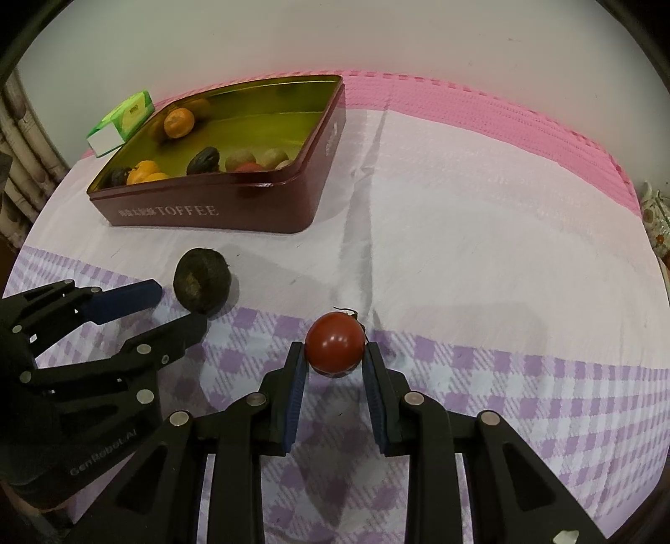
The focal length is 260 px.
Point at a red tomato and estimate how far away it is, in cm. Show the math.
Pixel: (333, 342)
Edges: (321, 316), (350, 372)
Size in the image = √((350 − 321)² + (372 − 316)²) = 63 px
Real size ≈ 2.9 cm
Distance = focal length × real size ÷ size in the image = 260 × 2.9 ÷ 63 = 12.0 cm
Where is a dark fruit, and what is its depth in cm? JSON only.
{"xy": [202, 280], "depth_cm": 12.5}
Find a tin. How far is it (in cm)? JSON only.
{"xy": [209, 211], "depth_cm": 15.8}
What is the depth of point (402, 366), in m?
0.118
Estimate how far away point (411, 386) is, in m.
0.120
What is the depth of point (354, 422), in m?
0.114
